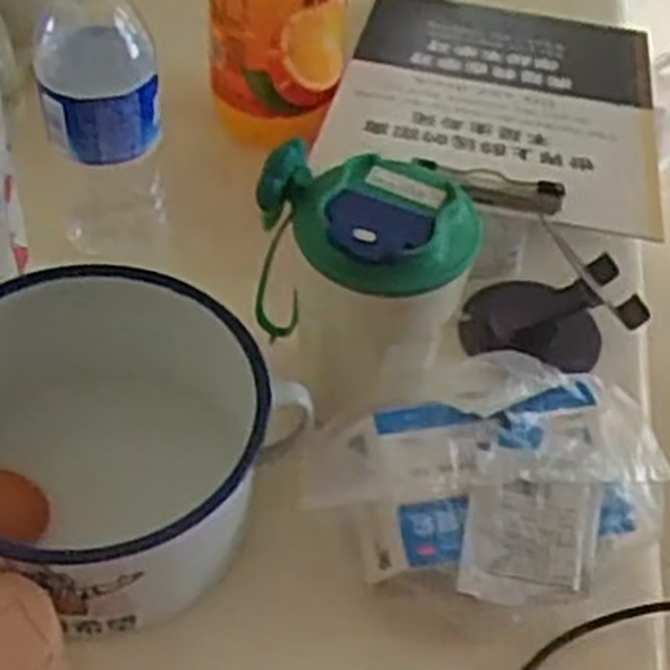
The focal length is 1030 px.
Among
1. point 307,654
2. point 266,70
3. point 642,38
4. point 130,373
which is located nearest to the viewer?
point 307,654

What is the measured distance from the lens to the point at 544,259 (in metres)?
0.668

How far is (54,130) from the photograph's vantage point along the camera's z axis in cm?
54.1

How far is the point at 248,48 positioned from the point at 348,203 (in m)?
0.226

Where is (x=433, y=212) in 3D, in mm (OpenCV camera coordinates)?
(48, -60, 511)

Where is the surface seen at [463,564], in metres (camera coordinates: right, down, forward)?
(0.064, 0.114, 0.508)

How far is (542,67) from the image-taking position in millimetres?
802

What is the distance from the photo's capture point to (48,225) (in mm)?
611

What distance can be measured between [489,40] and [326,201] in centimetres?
37.6

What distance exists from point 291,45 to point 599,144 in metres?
0.219

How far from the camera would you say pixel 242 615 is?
51.1cm

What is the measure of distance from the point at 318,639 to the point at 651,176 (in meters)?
0.375

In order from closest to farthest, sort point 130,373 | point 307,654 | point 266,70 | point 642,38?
point 307,654, point 130,373, point 266,70, point 642,38

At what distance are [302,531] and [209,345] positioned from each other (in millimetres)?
117

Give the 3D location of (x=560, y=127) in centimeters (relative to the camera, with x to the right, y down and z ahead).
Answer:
(15.5, -14.3, 72.3)

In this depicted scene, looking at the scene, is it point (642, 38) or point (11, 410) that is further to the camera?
point (642, 38)

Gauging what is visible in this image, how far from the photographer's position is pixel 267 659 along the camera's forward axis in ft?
1.659

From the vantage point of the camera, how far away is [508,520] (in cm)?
51.3

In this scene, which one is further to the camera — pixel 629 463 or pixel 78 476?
pixel 78 476

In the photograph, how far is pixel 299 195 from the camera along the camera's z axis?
0.509m

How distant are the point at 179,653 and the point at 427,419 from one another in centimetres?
17.2

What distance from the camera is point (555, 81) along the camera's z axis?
2.572ft

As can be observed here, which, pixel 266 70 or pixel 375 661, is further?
pixel 266 70
